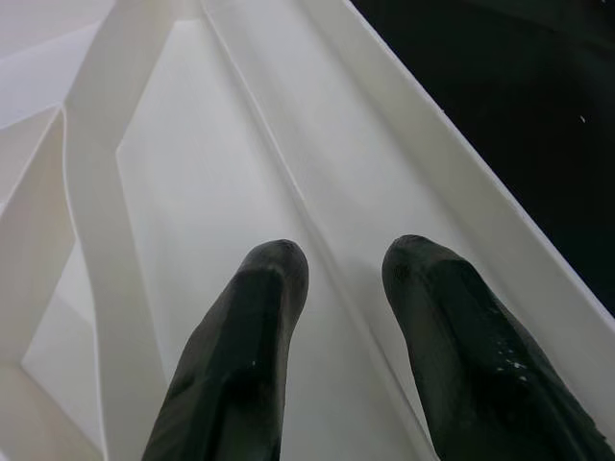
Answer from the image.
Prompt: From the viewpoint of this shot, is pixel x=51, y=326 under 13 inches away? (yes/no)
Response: yes

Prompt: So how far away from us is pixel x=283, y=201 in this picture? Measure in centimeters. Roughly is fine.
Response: 15 centimeters

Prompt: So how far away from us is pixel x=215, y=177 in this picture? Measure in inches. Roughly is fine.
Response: 6 inches

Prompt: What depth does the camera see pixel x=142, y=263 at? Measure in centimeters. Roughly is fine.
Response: 14 centimeters

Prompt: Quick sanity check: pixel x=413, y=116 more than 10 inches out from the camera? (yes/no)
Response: no

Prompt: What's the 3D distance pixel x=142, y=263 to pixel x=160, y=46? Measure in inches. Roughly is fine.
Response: 5 inches

